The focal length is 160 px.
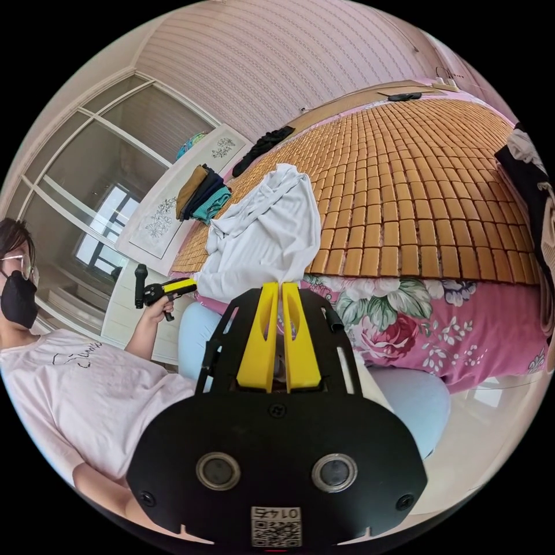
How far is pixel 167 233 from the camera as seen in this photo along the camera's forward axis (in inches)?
50.86

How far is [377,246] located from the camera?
0.21m

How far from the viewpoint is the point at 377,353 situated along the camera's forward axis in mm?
182

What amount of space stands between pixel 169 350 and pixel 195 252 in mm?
1354

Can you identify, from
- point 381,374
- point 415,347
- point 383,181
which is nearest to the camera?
point 415,347

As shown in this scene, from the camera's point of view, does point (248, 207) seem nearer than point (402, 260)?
No

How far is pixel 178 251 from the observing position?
136.4cm

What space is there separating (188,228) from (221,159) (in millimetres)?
963

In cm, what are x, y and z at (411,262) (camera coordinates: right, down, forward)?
(16.9, -2.7, 16.5)

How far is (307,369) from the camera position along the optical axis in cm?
6.2

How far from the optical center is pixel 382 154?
0.871ft

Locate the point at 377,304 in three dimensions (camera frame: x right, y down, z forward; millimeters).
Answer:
(126, 26, 184)

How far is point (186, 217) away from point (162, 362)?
1.59 meters

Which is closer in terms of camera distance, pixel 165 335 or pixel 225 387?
pixel 225 387

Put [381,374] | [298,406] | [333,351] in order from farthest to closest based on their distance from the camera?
[381,374]
[333,351]
[298,406]

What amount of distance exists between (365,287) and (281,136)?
1.35m

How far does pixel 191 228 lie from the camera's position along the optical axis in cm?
144.0

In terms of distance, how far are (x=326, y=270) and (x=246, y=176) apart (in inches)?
41.78

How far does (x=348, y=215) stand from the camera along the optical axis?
262mm

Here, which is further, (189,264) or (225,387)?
(189,264)

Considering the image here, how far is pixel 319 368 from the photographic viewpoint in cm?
6.2

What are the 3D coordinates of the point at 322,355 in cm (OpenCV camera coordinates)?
(2.0, 3.2, 6.7)

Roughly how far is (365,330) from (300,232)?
0.22 metres
